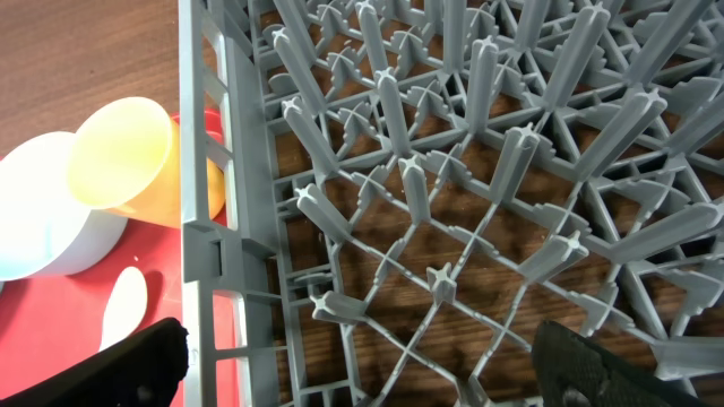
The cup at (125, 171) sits 24cm from the gripper's fingertips.
